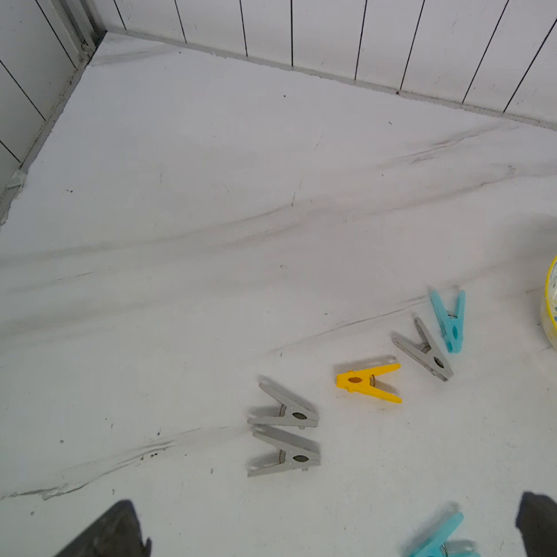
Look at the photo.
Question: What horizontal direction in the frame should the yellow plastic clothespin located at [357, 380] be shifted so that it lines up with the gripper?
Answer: left

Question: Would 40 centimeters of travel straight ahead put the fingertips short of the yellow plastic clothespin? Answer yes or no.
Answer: no

